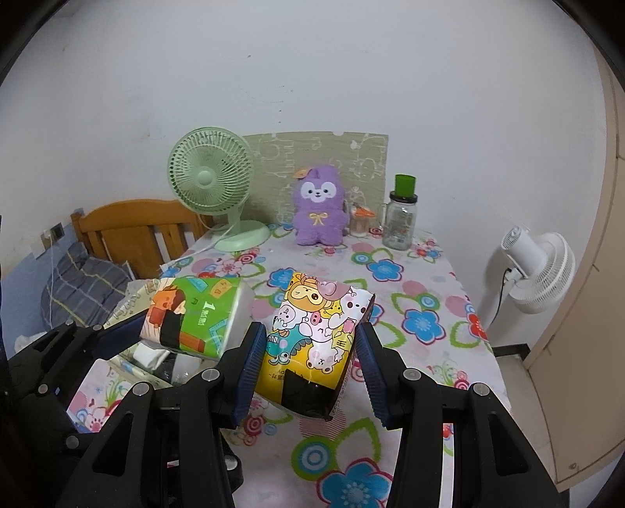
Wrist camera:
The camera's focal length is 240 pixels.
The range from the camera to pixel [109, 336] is 0.106 m.
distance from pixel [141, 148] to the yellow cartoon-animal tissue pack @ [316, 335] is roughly 0.944 m
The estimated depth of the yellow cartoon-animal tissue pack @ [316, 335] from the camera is 0.117 m.
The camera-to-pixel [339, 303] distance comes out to 0.126 m.
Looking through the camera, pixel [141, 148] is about 0.645 m away.
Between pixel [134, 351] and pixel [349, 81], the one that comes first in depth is pixel [134, 351].
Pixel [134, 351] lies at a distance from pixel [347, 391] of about 0.328 m.
